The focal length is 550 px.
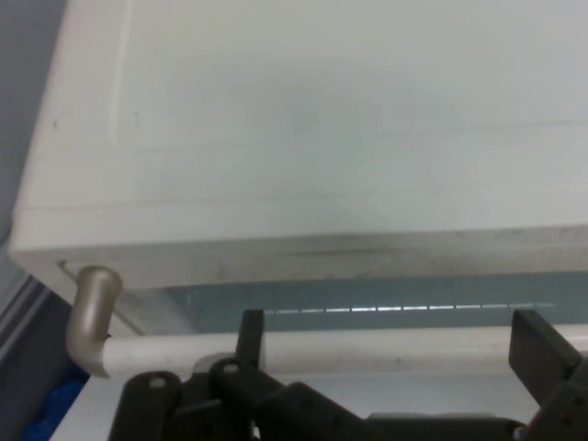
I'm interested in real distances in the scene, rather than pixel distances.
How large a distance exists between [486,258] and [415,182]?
50 millimetres

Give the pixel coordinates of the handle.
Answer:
(166, 351)

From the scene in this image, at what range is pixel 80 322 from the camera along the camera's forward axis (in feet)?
0.838

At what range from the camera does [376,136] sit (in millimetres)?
269

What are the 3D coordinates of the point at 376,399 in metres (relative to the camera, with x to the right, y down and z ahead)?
(0.070, 0.153, 0.476)

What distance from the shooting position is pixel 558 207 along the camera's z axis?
9.66 inches

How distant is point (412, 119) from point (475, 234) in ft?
0.211

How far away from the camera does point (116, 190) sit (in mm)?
266

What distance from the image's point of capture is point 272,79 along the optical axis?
0.949 feet

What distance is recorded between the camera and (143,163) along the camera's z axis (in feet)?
0.891

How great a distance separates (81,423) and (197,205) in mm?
371

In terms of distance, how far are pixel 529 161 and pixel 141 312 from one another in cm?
23.4

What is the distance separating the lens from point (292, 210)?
0.254 m

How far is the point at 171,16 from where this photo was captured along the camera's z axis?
314mm

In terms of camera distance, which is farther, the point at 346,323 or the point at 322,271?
the point at 346,323

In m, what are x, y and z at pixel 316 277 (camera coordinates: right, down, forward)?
(0.011, 0.029, 0.279)

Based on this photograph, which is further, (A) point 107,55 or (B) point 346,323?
(B) point 346,323

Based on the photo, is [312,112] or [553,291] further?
[553,291]
